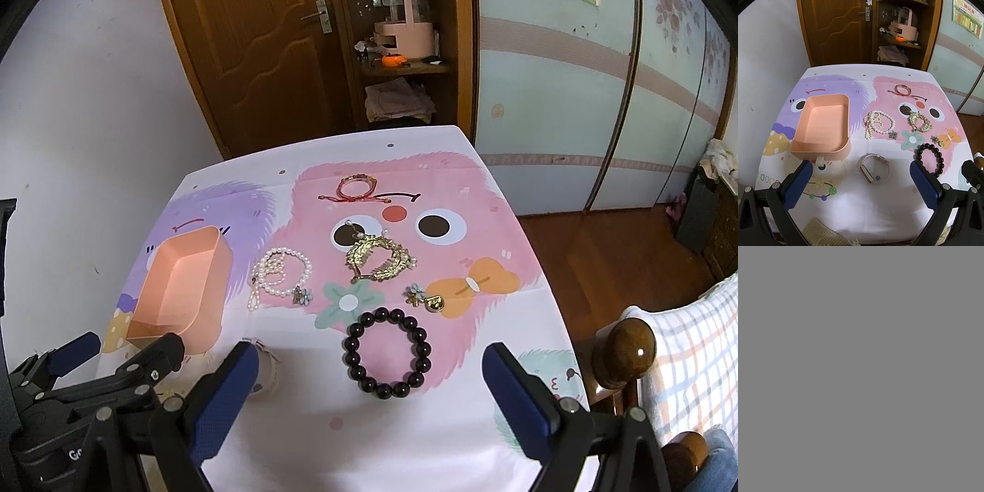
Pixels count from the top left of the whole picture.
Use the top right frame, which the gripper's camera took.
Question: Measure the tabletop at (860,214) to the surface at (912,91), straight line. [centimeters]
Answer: 42.8

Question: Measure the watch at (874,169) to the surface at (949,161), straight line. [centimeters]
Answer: 21.4

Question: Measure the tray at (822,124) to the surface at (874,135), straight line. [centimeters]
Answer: 14.4

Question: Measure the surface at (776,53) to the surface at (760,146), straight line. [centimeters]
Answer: 78.7

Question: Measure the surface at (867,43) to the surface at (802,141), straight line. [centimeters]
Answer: 141.1

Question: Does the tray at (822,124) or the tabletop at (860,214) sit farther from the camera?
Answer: tray

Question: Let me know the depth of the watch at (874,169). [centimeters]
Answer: 24.1

